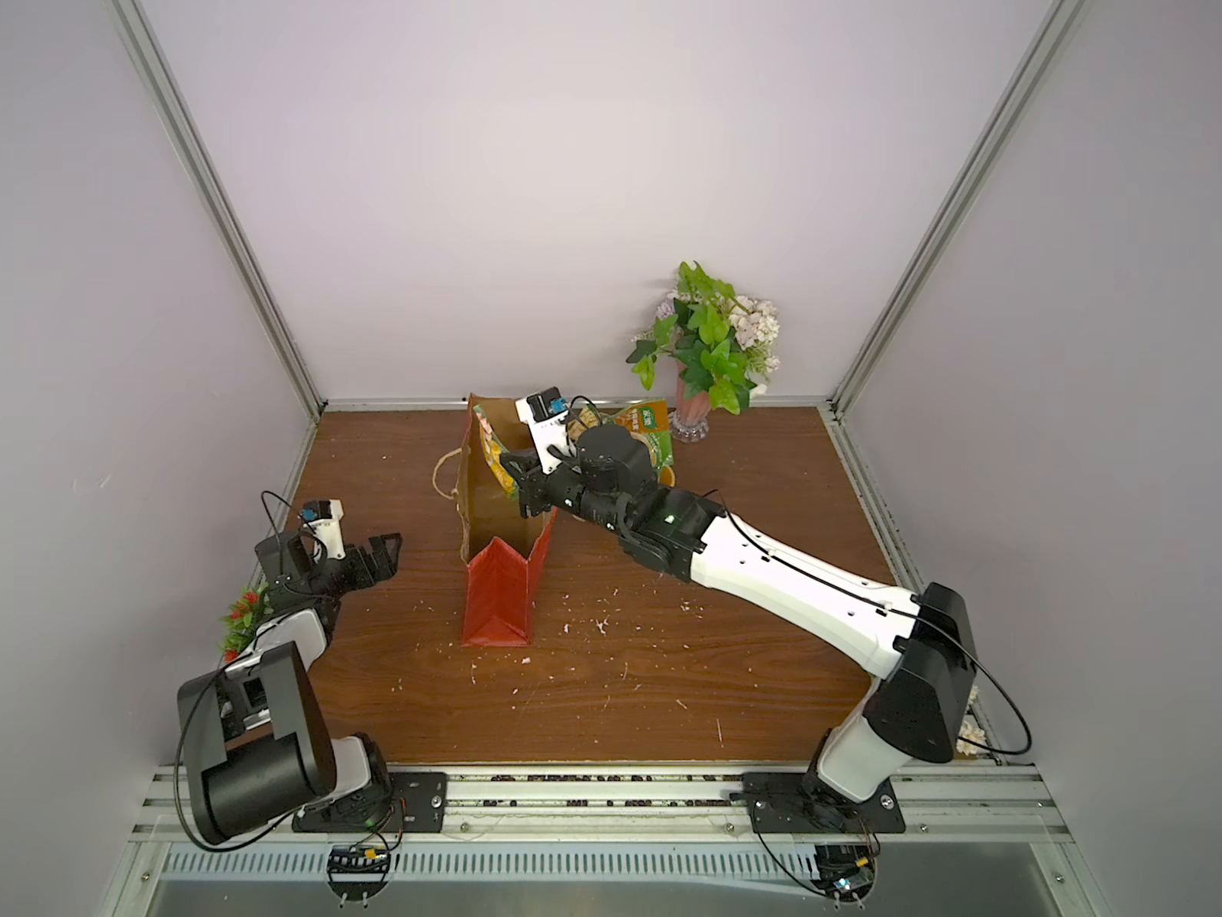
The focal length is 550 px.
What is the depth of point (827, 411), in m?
1.261
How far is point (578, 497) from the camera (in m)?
0.618
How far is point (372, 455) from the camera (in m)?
1.156
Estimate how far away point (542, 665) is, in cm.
87.4
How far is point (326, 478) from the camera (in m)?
1.127
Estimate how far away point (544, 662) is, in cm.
87.7
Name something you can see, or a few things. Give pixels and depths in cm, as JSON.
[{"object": "green plant in pink vase", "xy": [719, 338], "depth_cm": 90.3}]
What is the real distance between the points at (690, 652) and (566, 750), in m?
0.246
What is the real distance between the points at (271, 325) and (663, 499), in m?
0.873
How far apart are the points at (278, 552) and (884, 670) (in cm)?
66.1
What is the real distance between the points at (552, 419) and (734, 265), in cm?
57.9
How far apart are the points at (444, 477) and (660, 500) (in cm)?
37.6
